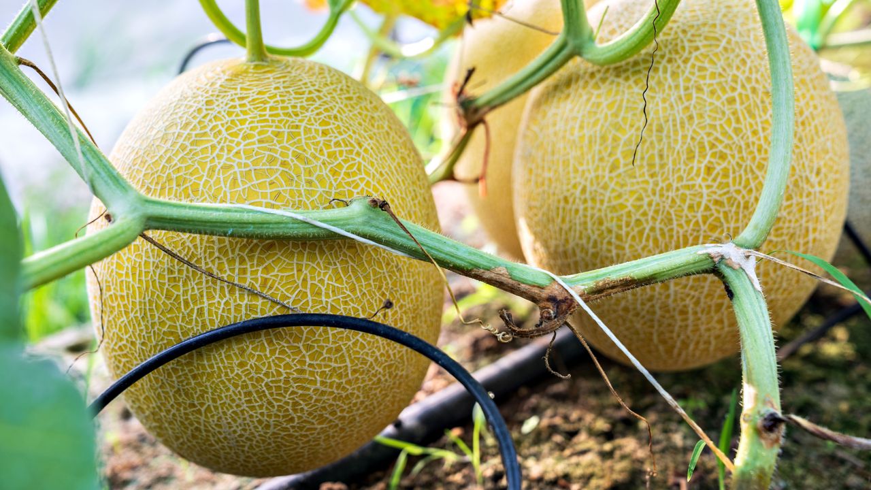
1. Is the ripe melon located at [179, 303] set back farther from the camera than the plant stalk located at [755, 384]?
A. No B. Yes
B
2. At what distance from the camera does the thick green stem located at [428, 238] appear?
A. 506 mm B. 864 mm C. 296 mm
C
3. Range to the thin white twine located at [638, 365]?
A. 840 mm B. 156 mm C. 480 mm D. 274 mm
D
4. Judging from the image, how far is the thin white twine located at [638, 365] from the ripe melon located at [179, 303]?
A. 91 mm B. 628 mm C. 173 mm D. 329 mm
C
